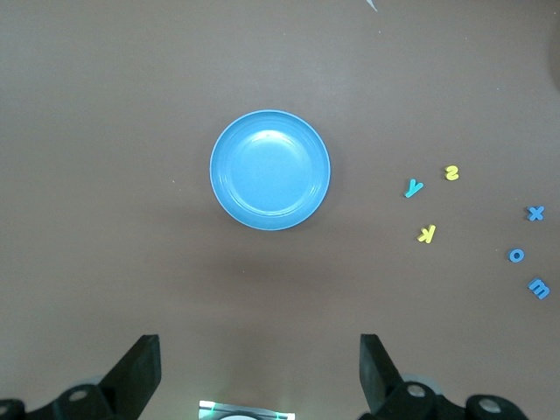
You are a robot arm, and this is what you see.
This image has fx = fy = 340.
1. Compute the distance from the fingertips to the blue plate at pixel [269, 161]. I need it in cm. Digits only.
43.0
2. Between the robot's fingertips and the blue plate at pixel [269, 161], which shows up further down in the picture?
the robot's fingertips
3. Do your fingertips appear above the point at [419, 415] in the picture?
yes
